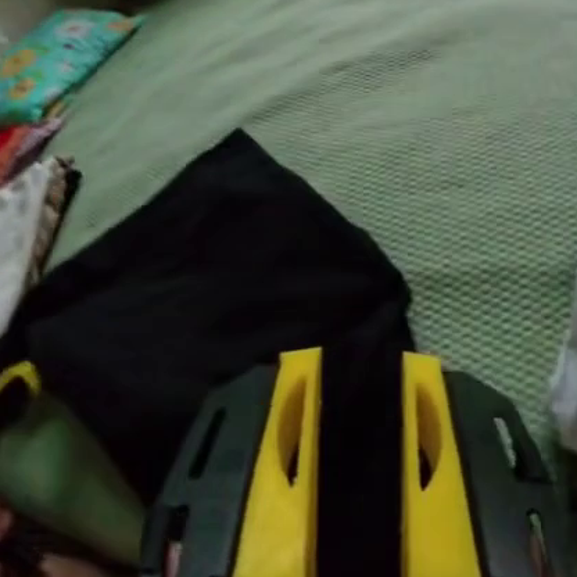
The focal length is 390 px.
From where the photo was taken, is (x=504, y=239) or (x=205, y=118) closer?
(x=504, y=239)

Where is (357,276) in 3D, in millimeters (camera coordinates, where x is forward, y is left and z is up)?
(291, -51, 10)

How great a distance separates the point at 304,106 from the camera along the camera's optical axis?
45.1 cm

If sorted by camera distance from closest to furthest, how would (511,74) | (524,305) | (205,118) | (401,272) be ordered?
(524,305) < (401,272) < (511,74) < (205,118)

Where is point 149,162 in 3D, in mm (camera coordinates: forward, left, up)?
(534, 197, 178)

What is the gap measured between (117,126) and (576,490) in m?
0.82

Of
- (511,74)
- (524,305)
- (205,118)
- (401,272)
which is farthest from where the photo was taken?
(205,118)

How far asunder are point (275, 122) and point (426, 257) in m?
0.28

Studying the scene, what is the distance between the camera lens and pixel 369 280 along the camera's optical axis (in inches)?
11.19

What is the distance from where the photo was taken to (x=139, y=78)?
0.81 metres

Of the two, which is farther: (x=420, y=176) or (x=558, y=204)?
(x=420, y=176)

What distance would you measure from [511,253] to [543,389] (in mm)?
102

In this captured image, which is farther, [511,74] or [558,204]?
[511,74]

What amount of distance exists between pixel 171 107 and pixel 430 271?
20.89 inches

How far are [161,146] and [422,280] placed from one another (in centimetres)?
43.6

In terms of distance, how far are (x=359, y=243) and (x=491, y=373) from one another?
141mm

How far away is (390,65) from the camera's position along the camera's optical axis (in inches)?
17.19

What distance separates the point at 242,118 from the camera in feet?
1.61

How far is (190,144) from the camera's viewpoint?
50.8cm

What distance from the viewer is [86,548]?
334 millimetres

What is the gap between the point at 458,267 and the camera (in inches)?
10.37

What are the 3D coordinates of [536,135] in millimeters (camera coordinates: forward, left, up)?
(294, -210, 148)

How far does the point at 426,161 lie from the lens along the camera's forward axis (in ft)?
1.08
